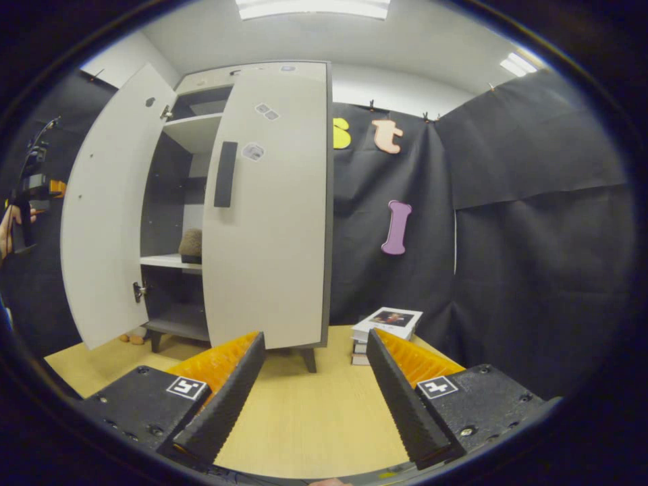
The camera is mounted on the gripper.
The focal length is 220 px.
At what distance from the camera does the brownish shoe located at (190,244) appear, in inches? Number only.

15.7

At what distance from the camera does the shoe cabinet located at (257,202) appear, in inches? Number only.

16.6

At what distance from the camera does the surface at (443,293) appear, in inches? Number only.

40.9

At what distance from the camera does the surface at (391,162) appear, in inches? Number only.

41.1

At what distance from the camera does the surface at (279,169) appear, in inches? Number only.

17.0

